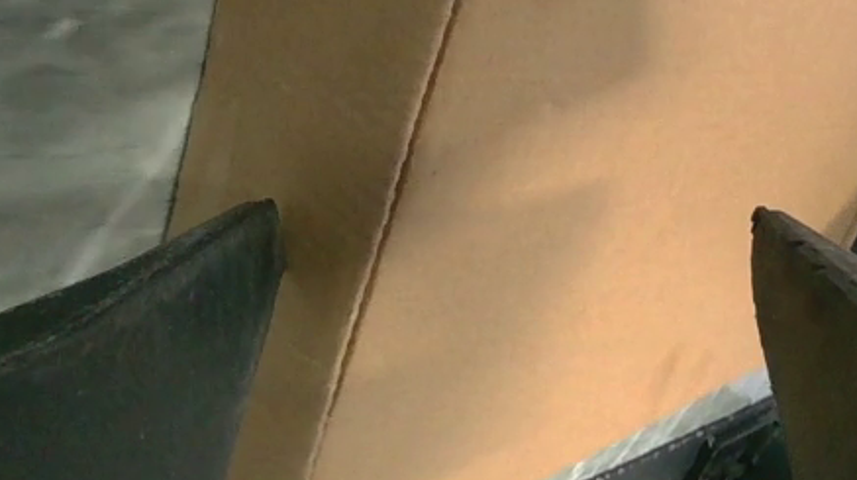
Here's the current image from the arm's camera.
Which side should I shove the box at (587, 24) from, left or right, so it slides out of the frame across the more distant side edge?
right
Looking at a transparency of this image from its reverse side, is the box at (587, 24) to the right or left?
left
